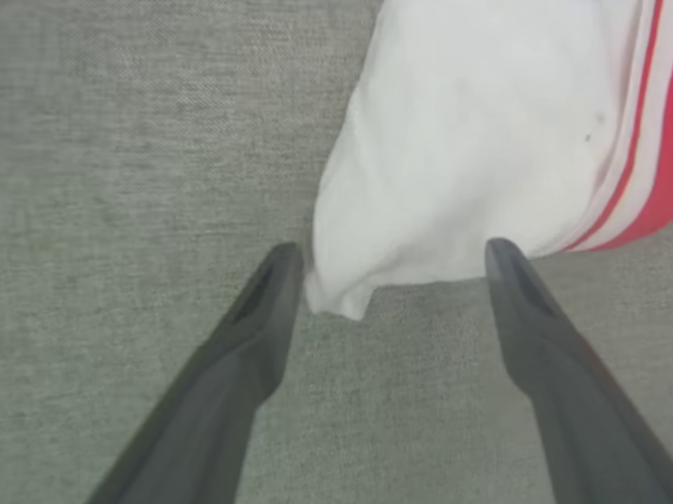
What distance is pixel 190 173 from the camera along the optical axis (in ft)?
0.430

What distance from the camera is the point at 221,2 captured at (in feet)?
0.429

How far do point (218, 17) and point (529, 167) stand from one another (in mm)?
94

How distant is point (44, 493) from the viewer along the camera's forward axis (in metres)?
0.134

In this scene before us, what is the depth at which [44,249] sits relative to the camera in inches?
5.10

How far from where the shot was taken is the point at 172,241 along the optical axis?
0.431ft

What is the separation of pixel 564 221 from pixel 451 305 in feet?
0.147

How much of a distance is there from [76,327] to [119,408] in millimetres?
24

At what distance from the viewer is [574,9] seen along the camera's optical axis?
0.332 feet

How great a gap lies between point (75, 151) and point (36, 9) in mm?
39

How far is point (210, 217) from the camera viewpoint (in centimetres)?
13.2

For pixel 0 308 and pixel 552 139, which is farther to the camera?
pixel 0 308

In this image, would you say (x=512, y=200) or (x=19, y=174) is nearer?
(x=512, y=200)

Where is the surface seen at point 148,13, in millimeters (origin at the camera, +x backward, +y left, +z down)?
(-130, 51, -65)

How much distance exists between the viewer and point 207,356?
0.078 meters

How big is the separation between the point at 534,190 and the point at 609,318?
6.8 cm

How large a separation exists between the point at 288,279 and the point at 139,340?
5.8 cm

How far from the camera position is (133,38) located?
13.0 centimetres

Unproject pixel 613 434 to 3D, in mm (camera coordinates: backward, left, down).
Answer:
(-58, -37, 25)

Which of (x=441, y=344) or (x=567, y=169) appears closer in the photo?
(x=567, y=169)

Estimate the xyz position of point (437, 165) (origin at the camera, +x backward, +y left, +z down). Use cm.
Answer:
(-10.2, -2.3, -2.0)
